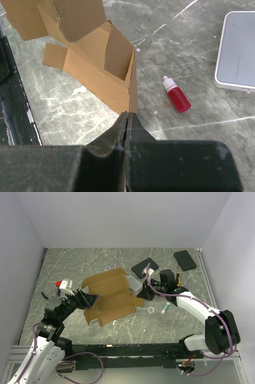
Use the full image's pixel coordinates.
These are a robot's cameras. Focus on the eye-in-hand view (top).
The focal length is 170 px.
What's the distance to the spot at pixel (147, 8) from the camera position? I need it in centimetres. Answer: 30.3 cm
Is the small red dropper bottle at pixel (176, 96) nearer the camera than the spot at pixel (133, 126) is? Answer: no
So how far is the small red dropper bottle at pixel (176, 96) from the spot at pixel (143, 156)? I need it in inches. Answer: 8.6 in
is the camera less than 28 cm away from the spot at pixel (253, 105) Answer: yes
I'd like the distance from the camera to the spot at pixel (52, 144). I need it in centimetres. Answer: 33.5 cm
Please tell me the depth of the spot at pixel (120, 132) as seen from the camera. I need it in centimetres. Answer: 9.8 cm
